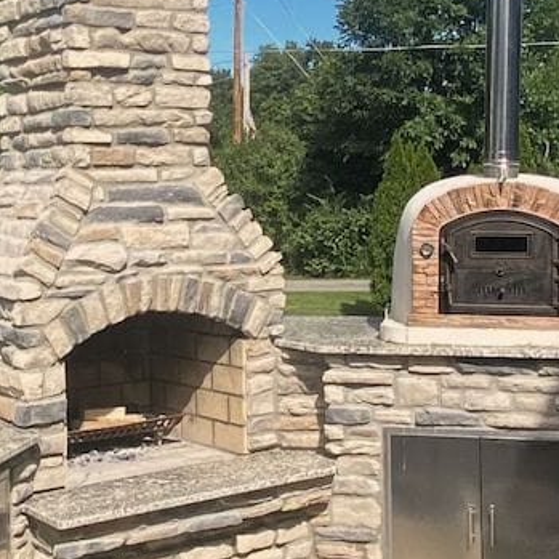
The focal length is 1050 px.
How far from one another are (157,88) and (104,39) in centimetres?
38

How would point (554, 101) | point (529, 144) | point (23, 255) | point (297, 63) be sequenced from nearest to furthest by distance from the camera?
point (23, 255)
point (529, 144)
point (554, 101)
point (297, 63)

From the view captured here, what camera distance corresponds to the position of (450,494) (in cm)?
522

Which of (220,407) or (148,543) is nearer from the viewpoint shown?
(148,543)

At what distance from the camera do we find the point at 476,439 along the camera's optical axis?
5139 millimetres

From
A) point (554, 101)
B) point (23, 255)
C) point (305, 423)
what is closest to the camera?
point (23, 255)

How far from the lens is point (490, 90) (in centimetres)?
543

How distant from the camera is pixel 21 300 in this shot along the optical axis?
4514 millimetres

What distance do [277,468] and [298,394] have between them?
452 mm

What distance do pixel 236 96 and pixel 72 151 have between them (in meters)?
15.1

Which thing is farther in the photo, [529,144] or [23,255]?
[529,144]

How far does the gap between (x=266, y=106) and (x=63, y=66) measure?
2162cm

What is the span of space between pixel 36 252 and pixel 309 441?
180 centimetres

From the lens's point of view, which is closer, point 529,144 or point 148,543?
point 148,543

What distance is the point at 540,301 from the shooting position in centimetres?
512

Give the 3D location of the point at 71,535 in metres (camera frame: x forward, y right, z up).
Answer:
(4.47, -0.88, -1.07)

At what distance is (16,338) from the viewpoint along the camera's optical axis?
456 cm

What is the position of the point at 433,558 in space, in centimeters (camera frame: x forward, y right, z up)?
(526, 73, -133)

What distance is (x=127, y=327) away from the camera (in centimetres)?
611

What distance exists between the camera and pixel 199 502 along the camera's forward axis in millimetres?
4780

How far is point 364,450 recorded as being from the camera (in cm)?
527

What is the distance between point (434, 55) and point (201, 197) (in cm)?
1345

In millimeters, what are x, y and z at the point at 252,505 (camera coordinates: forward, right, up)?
(5027, -134, -1047)
